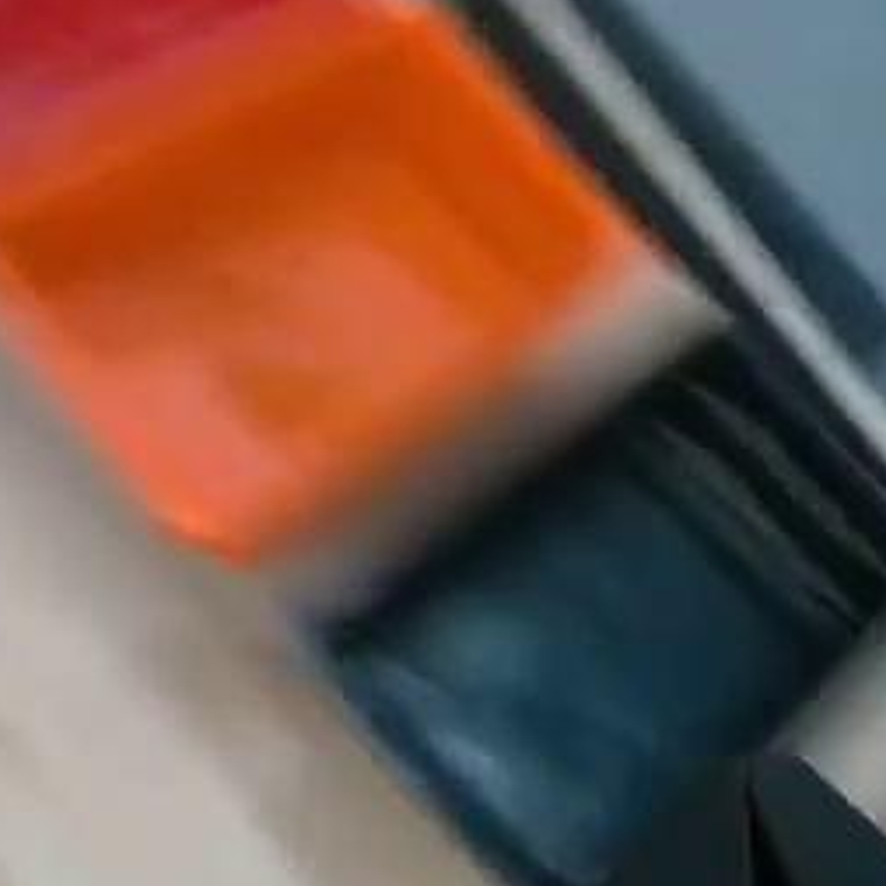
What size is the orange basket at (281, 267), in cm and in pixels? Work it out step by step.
Actual span ≈ 15.6 cm
Edge pixels: (80, 420), (491, 76)
Apparent span = sqrt((491 - 80)^2 + (420 - 76)^2) = 536 px
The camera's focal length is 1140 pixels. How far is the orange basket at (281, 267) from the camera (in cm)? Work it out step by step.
Distance = focal length * actual span / apparent span = 1140 * 15.6 / 536 = 33.2 cm
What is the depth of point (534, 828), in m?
0.308
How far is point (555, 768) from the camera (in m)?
0.314
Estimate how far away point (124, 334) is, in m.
0.320
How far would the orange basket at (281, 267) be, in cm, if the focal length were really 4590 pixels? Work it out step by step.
Distance = focal length * actual span / apparent span = 4590 * 15.6 / 536 = 133.6 cm
